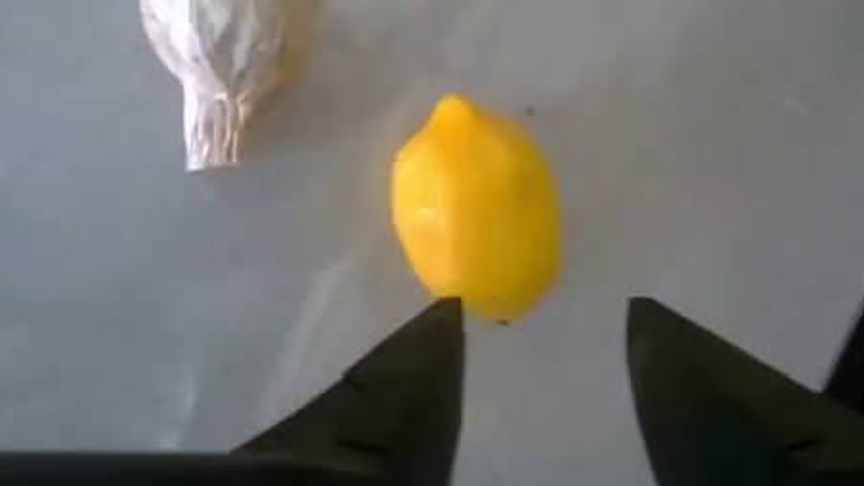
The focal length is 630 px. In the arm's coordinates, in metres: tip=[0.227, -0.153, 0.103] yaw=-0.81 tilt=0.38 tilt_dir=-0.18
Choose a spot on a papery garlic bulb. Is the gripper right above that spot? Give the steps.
Papery garlic bulb: pixel (224, 20)
Spot straight below the gripper: (455, 260)
Gap right in the image ≈ -0.057 m
Gap up in the image ≈ 0.062 m
Image right, in the arm's axes = (cos(yaw), sin(yaw)) = (cos(-0.81), sin(-0.81)) = (0.689, -0.724)
Image up, in the arm's axes = (-sin(yaw), cos(yaw)) = (0.724, 0.689)
Move = gap right × image right + gap up × image up = -0.057 × (0.689, -0.724) + 0.062 × (0.724, 0.689) = (0.006, 0.084) m
Goal = tip + move = (0.227, -0.153) + (0.006, 0.084) = (0.233, -0.069) m
Length of the move = √(0.006² + 0.084²) = 0.084 m
Lined up (within 0.02 m)? 0.084 ≥ 0.02, so no
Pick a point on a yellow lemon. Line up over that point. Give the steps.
Yellow lemon: pixel (477, 211)
Spot straight below the gripper: (455, 260)
Gap right in the image ≈ 0.006 m
Gap up in the image ≈ 0.014 m
Image right, in the arm's axes = (cos(yaw), sin(yaw)) = (cos(-0.81), sin(-0.81)) = (0.689, -0.724)
Image up, in the arm's axes = (-sin(yaw), cos(yaw)) = (0.724, 0.689)
Move = gap right × image right + gap up × image up = 0.006 × (0.689, -0.724) + 0.014 × (0.724, 0.689) = (0.014, 0.005) m
Goal = tip + move = (0.227, -0.153) + (0.014, 0.005) = (0.241, -0.148) m
Length of the move = √(0.014² + 0.005²) = 0.015 m
Lined up before moving (within 0.02 m)? 0.015 < 0.02, so yes
